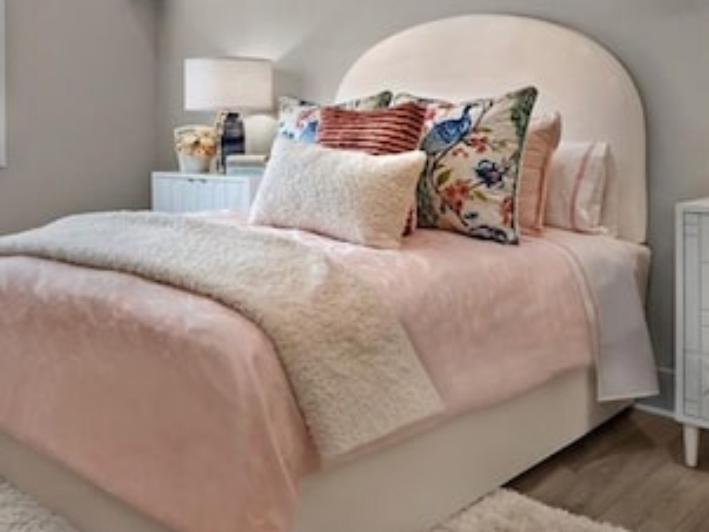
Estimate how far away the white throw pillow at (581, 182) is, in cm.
291.6
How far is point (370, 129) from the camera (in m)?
2.77
